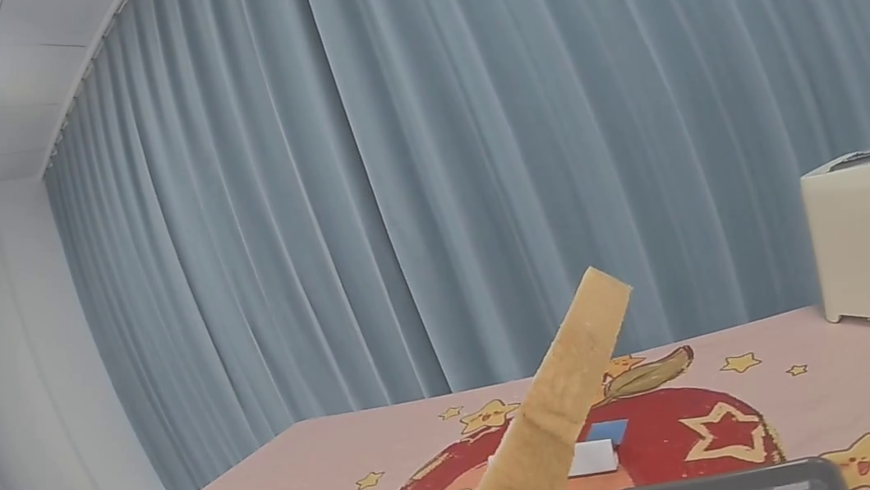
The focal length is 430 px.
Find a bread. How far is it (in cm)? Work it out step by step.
Pixel: (544, 422)
Endpoints: (516, 414), (576, 445)
Size in pixels = sqrt((576 - 516)^2 + (445 - 414)^2) = 68 px
Actual size: about 1.2 cm
Distance from the camera = focal length * actual size / size in pixels = 430 * 1.2 / 68 = 7.6 cm
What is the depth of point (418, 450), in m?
0.507
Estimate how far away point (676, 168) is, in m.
0.897
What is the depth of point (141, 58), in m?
1.499
